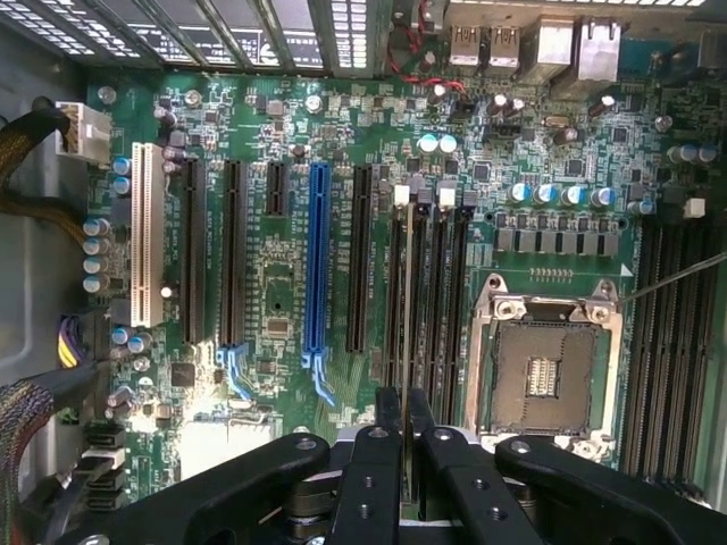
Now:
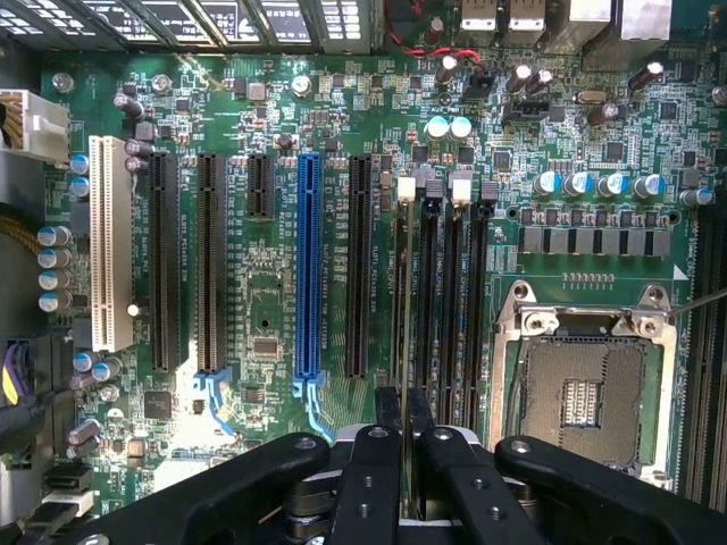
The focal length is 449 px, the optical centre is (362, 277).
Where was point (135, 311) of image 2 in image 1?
[168, 293]
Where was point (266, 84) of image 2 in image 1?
[283, 101]
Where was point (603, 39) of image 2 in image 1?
[565, 76]
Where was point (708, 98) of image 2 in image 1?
[652, 125]
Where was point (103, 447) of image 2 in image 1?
[135, 411]
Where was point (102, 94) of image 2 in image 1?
[140, 106]
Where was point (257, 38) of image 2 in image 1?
[276, 61]
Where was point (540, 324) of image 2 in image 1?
[510, 310]
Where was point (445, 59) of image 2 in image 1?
[436, 87]
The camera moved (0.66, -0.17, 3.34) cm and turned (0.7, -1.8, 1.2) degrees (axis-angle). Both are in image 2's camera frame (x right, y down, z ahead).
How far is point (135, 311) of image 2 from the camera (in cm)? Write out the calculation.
In image 1: (168, 293)
Lens distortion: small
Corrected for the turn = (168, 293) rotated by (-0.7, 1.8, -1.2) degrees = (185, 302)
Shift in x = 185 - 135 = 50 px
Pixels from centre = 185 - 362 = -177 px
Depth = (focal length * move right - pixels from centre * move ahead) / shift = (449 * 0.66 - (-177) * 3.34) / 50 = (296.34 - (-591.18)) / 50 = 887.52 / 50 = 17.8 cm
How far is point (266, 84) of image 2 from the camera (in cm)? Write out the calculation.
In image 1: (283, 101)
Lens distortion: small
Corrected for the turn = (283, 101) rotated by (-0.7, 1.8, -1.2) degrees = (294, 110)
Shift in x = 294 - 266 = 28 px
Pixels from centre = 294 - 362 = -68 px
Depth = (focal length * move right - pixels from centre * move ahead) / shift = (449 * 0.66 - (-68) * 3.34) / 28 = (296.34 - (-227.12)) / 28 = 523.46 / 28 = 18.7 cm
